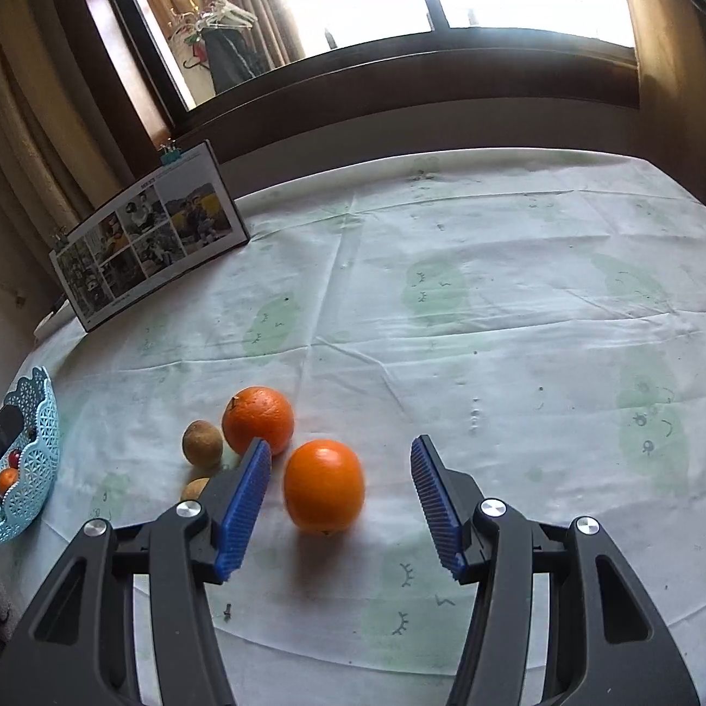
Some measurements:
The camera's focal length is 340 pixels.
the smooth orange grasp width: 1.3 inches
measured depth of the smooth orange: 4.7 inches
